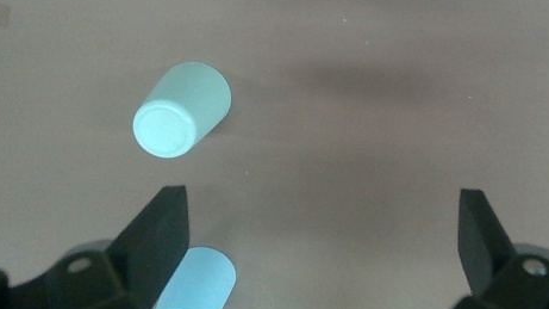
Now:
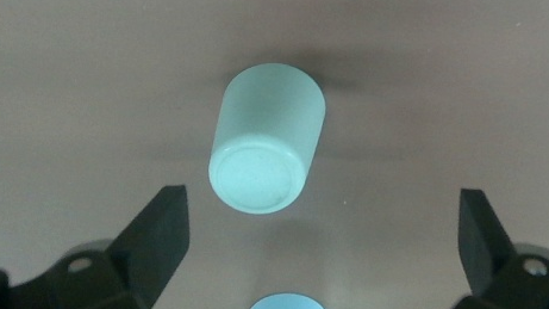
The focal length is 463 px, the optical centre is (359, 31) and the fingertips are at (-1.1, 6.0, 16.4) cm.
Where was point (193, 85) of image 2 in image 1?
[139, 73]
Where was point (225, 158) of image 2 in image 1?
[144, 114]
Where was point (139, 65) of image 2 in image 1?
[103, 57]
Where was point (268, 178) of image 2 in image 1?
[171, 131]
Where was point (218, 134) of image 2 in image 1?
[144, 101]
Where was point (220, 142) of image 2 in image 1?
[143, 105]
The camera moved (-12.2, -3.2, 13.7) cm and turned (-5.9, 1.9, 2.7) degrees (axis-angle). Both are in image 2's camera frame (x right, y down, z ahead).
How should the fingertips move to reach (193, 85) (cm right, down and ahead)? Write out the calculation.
In image 1: (139, 73)
Lens distortion: small
With the camera's turn undone = (139, 73) rotated by (5.9, -1.9, -2.7) degrees = (122, 36)
Disparity in x = 122 - 193 = -71 px
Pixels from centre = 122 - 359 = -237 px
Depth = (focal length * move right - pixels from centre * move ahead) / disparity = (463 * (-12.2) - (-237) * 13.7) / (-71) = (-5648.6 - (-3246.9)) / (-71) = -2401.7 / (-71) = 33.8 cm
Right of the camera = (x - centre x) * depth / focal length = (193 - 359) * 33.8 / 463 = -12.1 cm
Down from the camera = (y - centre y) * depth / focal length = (85 - 31) * 33.8 / 463 = 3.9 cm
From the fingertips = (right, down, depth) - fingertips = (-12.1, 3.9, 33.8) - (-1.1, 6.0, 16.4) = (-11.0, -2.1, 17.4) cm
Is that point where the fingertips would close? no
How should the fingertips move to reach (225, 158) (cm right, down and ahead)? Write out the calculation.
In image 1: (144, 114)
Lens distortion: small
With the camera's turn undone = (144, 114) rotated by (5.9, -1.9, -2.7) degrees = (131, 77)
Disparity in x = 131 - 225 = -94 px
Pixels from centre = 131 - 359 = -228 px
Depth = (focal length * move right - pixels from centre * move ahead) / disparity = (463 * (-12.2) - (-228) * 13.7) / (-94) = (-5648.6 - (-3123.6)) / (-94) = -2525 / (-94) = 26.9 cm
Right of the camera = (x - centre x) * depth / focal length = (225 - 359) * 26.9 / 463 = -7.8 cm
Down from the camera = (y - centre y) * depth / focal length = (158 - 31) * 26.9 / 463 = 7.4 cm
From the fingertips = (right, down, depth) - fingertips = (-7.8, 7.4, 26.9) - (-1.1, 6.0, 16.4) = (-6.7, 1.4, 10.5) cm
Is that point where the fingertips would close? no
